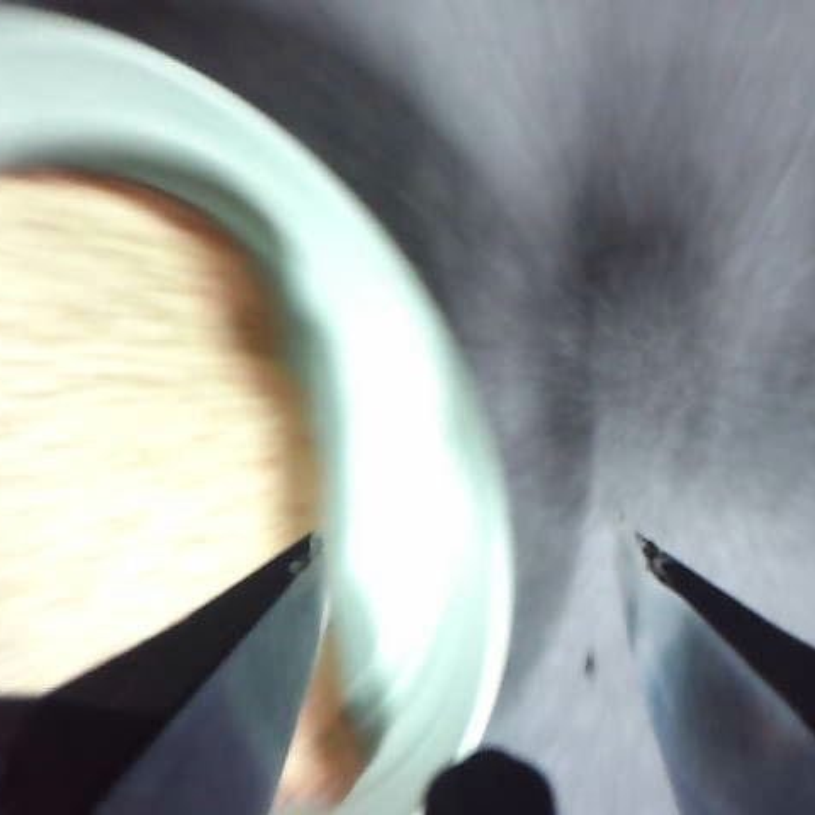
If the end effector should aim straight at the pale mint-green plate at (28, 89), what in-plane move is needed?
9.4 centimetres left, then 7.6 centimetres up

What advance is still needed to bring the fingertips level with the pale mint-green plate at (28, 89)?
6.0 centimetres

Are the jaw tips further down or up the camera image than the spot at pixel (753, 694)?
up

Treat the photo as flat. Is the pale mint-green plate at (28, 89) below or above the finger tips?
above

